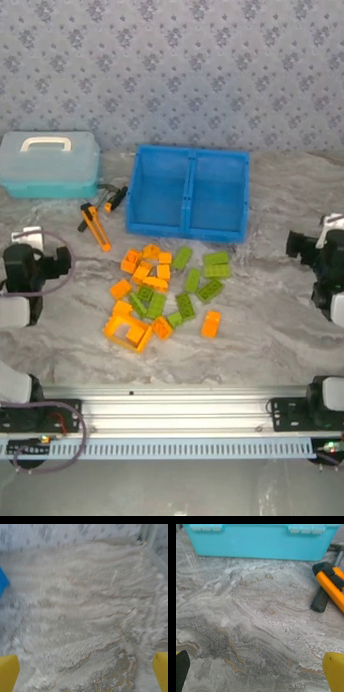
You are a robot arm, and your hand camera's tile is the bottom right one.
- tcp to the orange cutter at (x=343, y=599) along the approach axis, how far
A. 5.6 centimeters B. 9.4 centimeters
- B. 9.4 centimeters
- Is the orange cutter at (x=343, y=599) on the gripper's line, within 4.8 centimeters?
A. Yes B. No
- B. No
